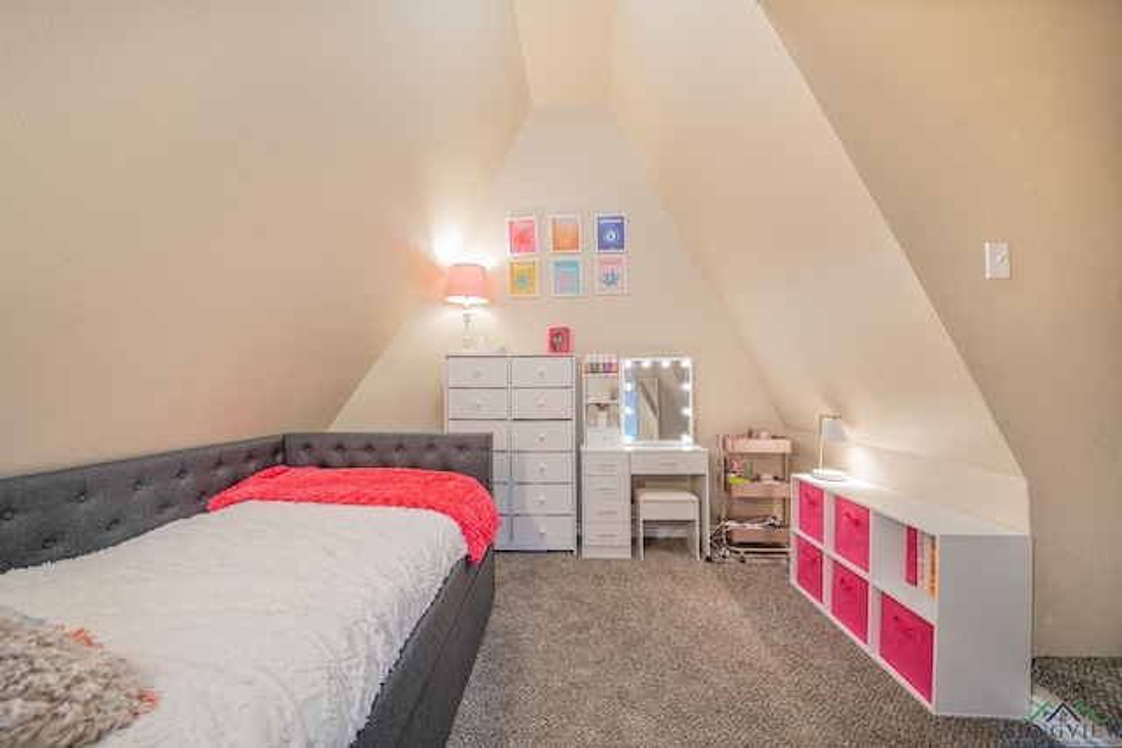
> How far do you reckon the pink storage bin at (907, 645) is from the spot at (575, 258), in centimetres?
Roughly 225.4 cm.
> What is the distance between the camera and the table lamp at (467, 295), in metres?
Roughly 2.682 m.
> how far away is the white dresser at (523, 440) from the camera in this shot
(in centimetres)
Roughly 255.5 cm.
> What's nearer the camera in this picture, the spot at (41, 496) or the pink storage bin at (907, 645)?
The spot at (41, 496).
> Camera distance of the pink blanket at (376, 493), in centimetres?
Roughly 176.6 cm.
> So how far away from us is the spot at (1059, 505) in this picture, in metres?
Roughly 1.512 m.
